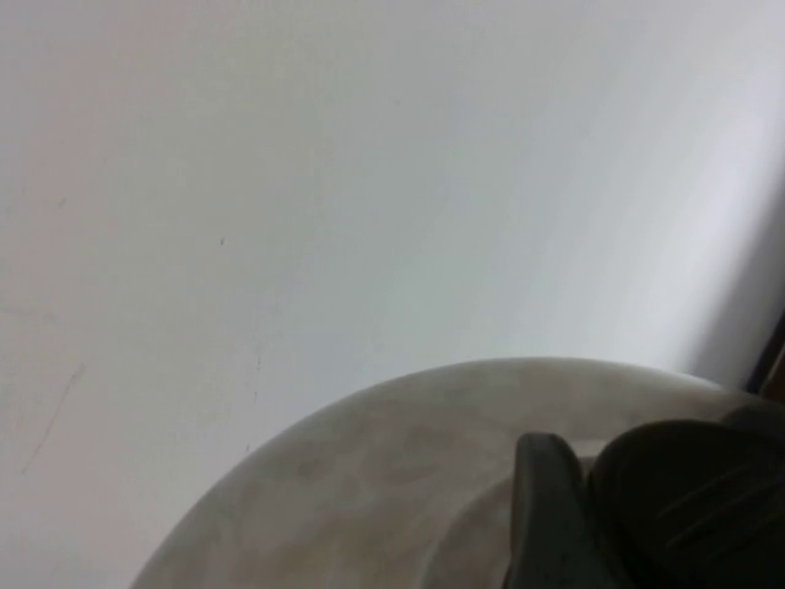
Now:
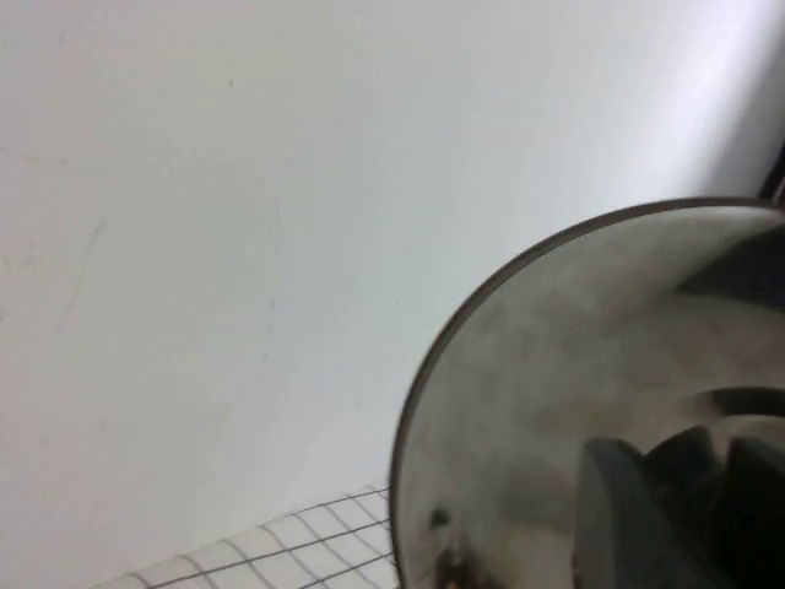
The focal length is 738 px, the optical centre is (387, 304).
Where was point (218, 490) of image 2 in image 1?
out of view
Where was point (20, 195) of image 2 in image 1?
out of view
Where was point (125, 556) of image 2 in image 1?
out of view
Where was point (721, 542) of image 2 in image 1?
on the gripper
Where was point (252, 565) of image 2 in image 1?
out of view
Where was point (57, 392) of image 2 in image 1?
out of view
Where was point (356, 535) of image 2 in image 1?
out of view
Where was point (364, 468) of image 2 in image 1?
out of view
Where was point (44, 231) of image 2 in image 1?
out of view
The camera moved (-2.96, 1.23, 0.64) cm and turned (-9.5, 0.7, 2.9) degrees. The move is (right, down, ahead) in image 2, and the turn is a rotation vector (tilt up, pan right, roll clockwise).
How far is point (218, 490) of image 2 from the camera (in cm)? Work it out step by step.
In image 1: out of view, so can't triangulate
Depth ~ 56.1 cm
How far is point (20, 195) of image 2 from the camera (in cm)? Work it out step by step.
In image 1: out of view, so can't triangulate
Depth ~ 33.6 cm
